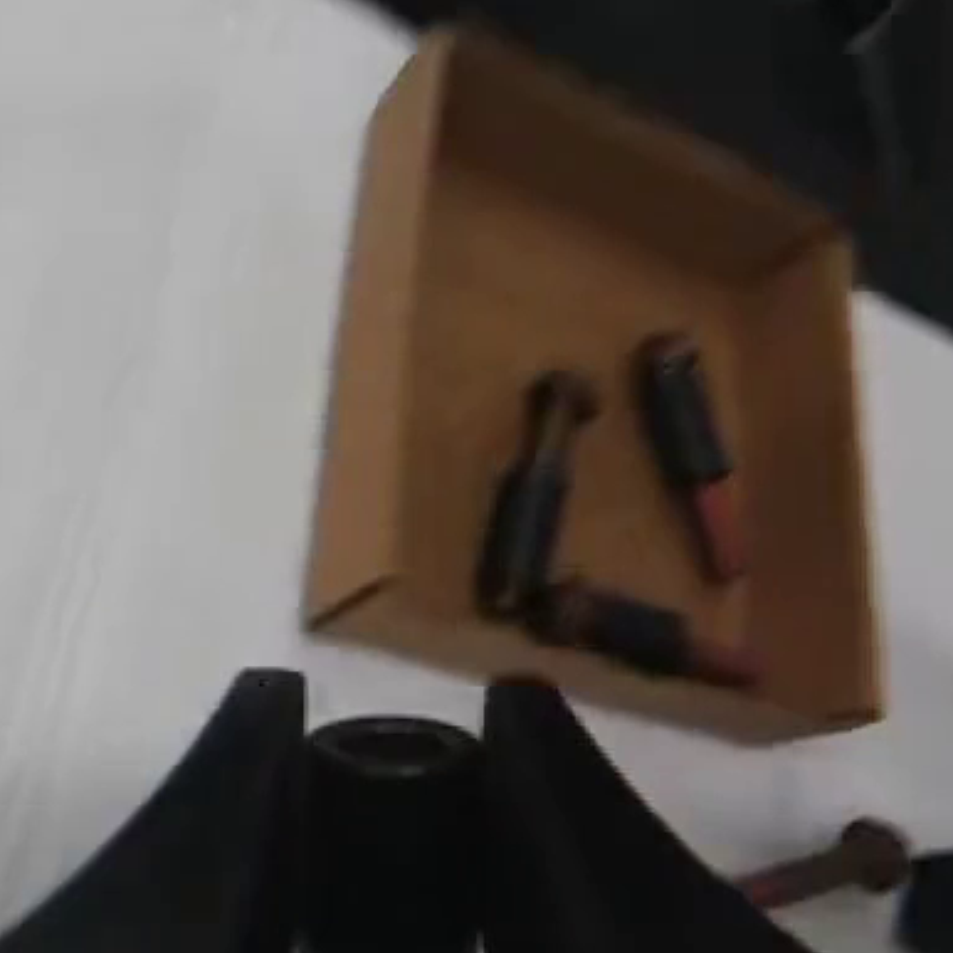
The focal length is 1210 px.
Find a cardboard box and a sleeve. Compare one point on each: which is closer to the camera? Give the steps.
Cardboard box: pixel (366, 339), depth ≈ 30.1 cm
Sleeve: pixel (388, 885), depth ≈ 10.4 cm
Compare the depths: 10.4 < 30.1
Closer: sleeve
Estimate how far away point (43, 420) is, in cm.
28.1
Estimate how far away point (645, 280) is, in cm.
39.5
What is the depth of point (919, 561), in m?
0.415
